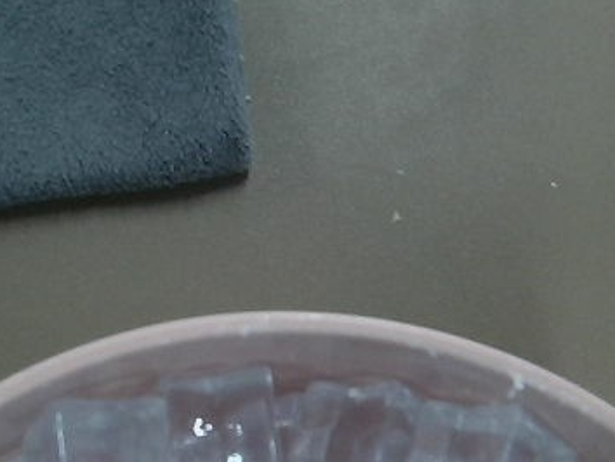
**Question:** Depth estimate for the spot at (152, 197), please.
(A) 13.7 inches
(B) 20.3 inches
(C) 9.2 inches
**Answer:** C

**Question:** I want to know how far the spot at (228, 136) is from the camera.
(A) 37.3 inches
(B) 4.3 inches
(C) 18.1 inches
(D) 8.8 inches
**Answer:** D

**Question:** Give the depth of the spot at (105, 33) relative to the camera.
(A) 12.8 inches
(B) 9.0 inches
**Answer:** B

